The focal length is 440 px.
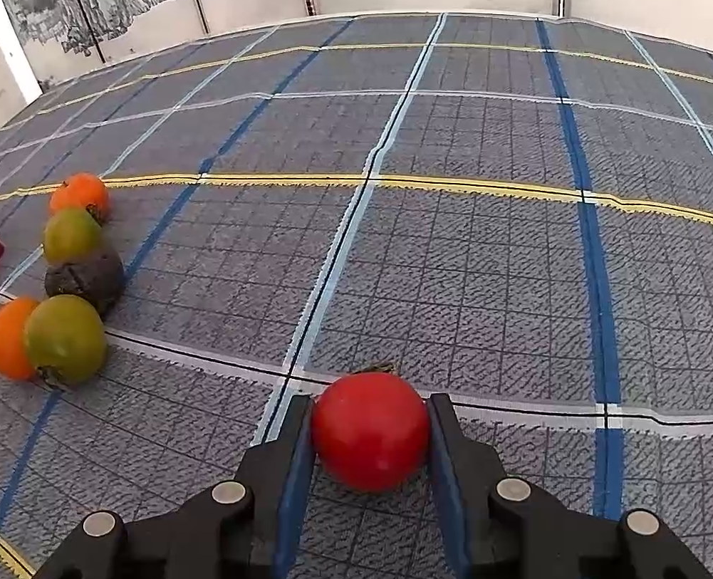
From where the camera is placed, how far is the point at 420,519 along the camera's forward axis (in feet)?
0.352

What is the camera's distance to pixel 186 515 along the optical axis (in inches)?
2.72

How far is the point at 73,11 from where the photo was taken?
105.5 cm

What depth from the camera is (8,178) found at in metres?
0.351

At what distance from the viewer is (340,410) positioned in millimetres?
105

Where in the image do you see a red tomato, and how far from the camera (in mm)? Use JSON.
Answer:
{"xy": [371, 429], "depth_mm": 100}

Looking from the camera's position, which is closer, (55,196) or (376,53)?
(55,196)

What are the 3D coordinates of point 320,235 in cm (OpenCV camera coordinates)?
(-1.6, -2.3, 19.0)

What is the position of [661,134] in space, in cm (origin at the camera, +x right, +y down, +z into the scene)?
(18.5, -9.6, 20.9)

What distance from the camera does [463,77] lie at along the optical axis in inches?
11.11

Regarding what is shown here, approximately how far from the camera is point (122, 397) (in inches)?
5.88

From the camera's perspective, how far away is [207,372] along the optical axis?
5.95 inches

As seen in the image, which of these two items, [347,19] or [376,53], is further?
[347,19]

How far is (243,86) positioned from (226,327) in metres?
0.258

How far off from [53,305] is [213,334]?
6.9 centimetres

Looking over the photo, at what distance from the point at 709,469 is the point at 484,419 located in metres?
0.078

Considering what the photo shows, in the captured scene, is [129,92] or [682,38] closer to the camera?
[129,92]

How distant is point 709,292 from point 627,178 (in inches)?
3.04
